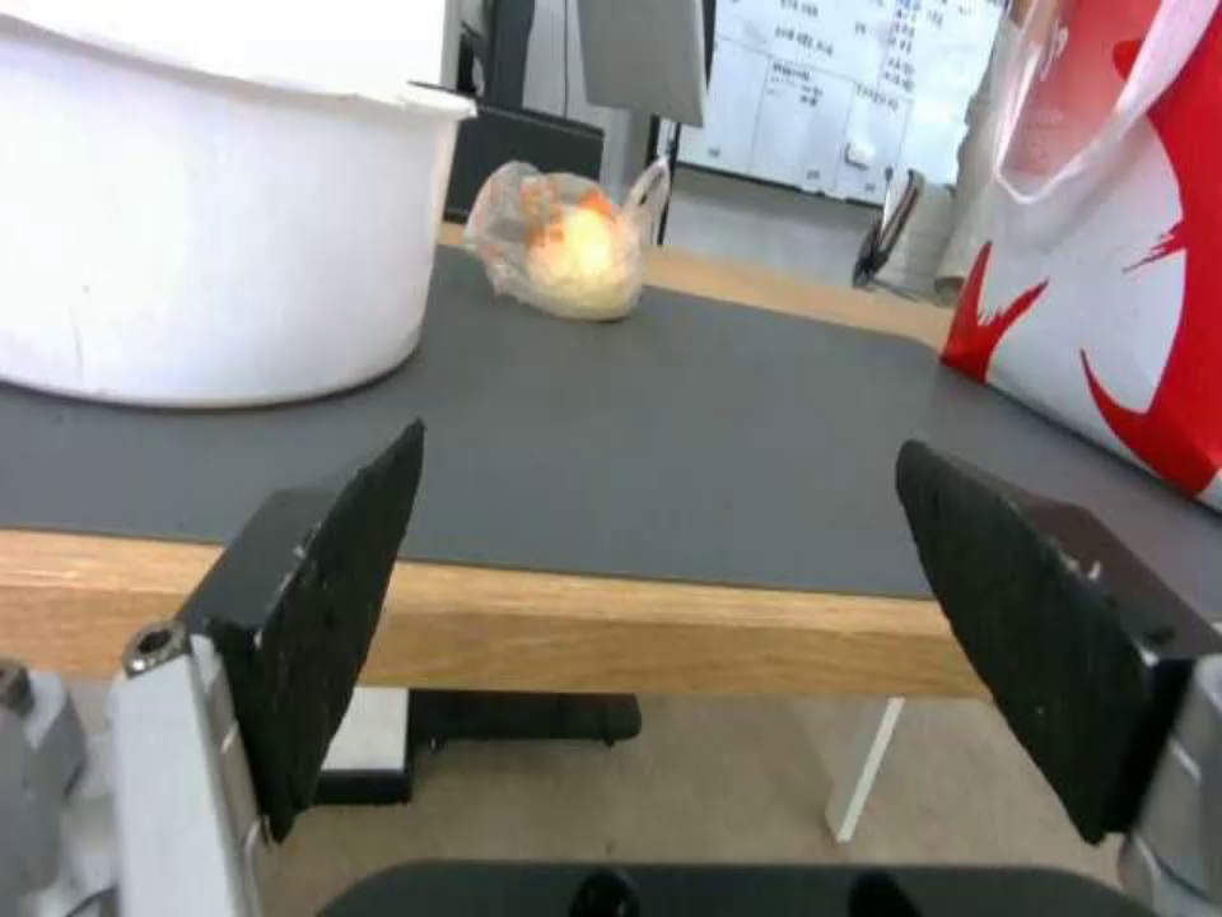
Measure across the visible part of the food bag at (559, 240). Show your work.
True size: about 12.2 cm
Opposite edges: (465, 240), (649, 240)
Apparent size = 649 - 465 = 184 px
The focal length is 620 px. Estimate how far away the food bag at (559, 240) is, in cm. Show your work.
Distance = focal length * true size / apparent size = 620 * 12.2 / 184 = 41.1 cm
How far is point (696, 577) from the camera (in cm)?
21.1
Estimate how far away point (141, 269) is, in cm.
19.2
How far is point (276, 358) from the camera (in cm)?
22.5
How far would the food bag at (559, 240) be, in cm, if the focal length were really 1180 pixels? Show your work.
Distance = focal length * true size / apparent size = 1180 * 12.2 / 184 = 78.2 cm
